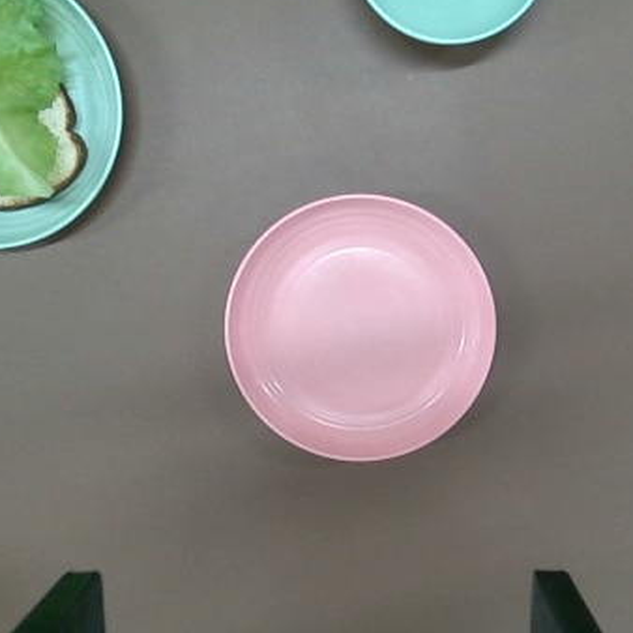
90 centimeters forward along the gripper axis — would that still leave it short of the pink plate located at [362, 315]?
no
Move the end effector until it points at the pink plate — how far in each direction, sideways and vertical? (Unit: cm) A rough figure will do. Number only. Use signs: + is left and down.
[-1, -3]
